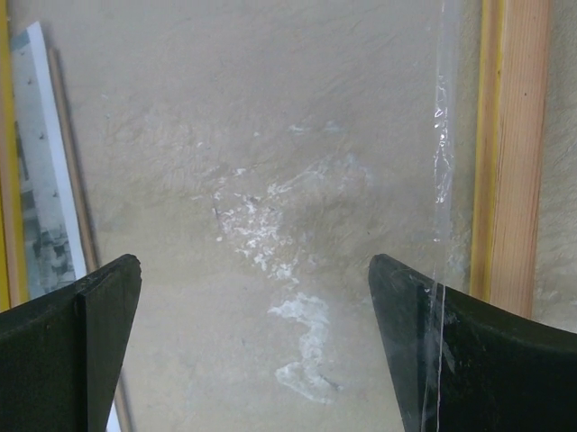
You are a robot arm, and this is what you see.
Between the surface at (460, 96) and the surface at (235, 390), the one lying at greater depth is the surface at (235, 390).
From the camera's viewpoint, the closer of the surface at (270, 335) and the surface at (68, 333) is the surface at (68, 333).
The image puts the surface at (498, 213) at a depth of 6.7 inches.
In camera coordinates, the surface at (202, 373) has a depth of 9.3 inches.
